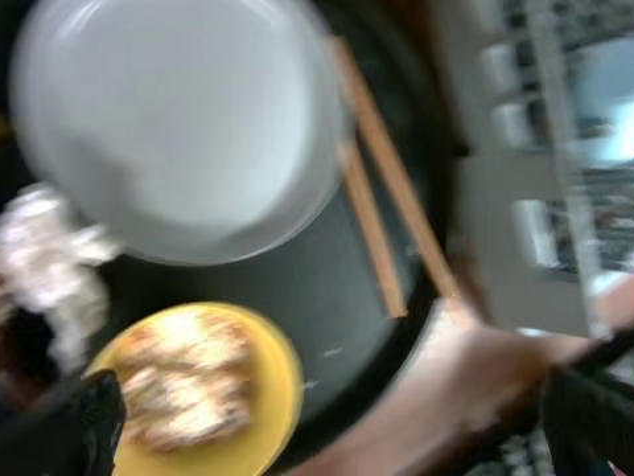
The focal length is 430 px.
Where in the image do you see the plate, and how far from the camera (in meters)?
(169, 127), 0.274 meters

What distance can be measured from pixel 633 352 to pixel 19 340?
0.547m

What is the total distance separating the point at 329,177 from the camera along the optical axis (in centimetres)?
30.5

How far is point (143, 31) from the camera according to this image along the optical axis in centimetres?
26.2

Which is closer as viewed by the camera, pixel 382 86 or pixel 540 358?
pixel 382 86

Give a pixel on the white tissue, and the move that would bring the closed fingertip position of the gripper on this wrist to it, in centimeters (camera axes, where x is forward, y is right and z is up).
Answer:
[38,250], offset (12.8, -14.5, 2.8)

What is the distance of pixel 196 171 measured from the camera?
28.2 cm

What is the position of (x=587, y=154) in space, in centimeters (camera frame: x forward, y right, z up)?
(33.0, 21.5, 6.7)

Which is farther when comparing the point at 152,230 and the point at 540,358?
the point at 540,358

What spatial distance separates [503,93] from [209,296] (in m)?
0.245

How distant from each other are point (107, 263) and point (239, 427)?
135mm

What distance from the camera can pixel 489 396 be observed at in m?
0.398

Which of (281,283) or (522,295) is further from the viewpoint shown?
(522,295)

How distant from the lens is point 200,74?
278 mm

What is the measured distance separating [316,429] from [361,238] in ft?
0.487

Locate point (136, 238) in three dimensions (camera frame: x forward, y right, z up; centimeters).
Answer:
(26.8, -11.1, 0.0)

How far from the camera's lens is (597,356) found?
0.452m

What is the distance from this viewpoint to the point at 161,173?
27.4 cm

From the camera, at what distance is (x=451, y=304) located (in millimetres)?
370
